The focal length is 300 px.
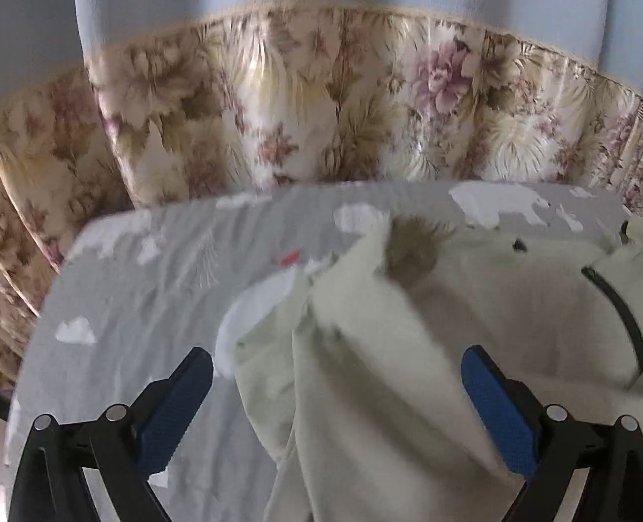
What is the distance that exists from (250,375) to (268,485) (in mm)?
86

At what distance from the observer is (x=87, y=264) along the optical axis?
0.328 metres

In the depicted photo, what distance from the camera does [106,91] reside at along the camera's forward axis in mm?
263

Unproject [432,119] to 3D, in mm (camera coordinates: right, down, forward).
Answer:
(165, -214, 403)

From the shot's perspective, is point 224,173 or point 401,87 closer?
point 401,87

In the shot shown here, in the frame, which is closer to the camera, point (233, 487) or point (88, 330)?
point (233, 487)

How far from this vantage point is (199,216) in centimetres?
37.8

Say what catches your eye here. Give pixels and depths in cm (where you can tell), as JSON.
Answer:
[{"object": "pale beige garment", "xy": [383, 372]}, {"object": "black zipper", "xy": [622, 313]}, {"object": "grey bear-print sheet", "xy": [147, 294], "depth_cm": 29.1}, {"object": "floral curtain", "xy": [334, 112], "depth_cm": 38.9}]

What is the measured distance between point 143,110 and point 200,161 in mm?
147

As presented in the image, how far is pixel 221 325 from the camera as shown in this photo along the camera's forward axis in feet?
0.864

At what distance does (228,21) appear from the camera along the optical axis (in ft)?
0.875

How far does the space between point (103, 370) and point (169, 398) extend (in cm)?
23.6

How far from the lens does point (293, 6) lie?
243 millimetres

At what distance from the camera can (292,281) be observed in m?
0.297

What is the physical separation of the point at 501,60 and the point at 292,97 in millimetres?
373

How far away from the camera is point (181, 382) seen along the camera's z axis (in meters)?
0.082

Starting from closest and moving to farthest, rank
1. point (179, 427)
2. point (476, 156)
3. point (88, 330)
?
point (179, 427), point (88, 330), point (476, 156)

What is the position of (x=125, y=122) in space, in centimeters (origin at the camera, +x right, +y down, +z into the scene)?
(-25.6, -18.0, 30.6)
